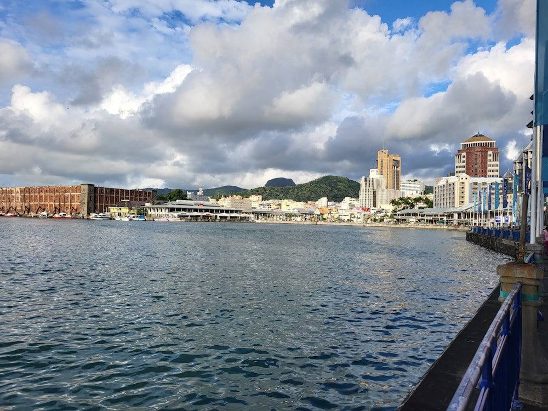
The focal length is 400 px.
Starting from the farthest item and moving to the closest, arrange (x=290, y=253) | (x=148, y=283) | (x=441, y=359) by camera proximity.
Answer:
(x=290, y=253) → (x=148, y=283) → (x=441, y=359)

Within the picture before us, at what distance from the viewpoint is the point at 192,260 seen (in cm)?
3956

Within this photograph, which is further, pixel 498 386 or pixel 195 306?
pixel 195 306

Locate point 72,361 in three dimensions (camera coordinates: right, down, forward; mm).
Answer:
(-5872, 4546, 11734)

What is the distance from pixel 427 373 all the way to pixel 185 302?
44.6 ft

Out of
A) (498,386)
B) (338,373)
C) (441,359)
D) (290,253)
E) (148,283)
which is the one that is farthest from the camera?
(290,253)

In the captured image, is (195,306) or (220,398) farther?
(195,306)

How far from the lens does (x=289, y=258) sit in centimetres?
4300

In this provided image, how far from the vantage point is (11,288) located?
2206 cm

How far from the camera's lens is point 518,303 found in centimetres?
666

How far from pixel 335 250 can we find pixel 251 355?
148 ft

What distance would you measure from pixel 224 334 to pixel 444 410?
9257 mm

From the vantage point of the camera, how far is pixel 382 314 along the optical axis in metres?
18.3

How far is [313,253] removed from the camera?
1980 inches

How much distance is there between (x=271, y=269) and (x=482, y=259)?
28.5m

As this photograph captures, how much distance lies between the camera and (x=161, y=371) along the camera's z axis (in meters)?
11.1

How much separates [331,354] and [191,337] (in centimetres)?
495

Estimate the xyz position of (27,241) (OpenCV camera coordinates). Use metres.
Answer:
(-34.39, 5.09, 56.19)

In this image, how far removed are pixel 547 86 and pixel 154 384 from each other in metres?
16.7

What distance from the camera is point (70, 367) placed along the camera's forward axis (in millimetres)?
11250

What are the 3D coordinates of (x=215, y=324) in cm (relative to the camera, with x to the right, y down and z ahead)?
(-231, 469, 1592)

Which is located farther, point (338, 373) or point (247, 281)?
point (247, 281)

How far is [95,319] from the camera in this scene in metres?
16.3
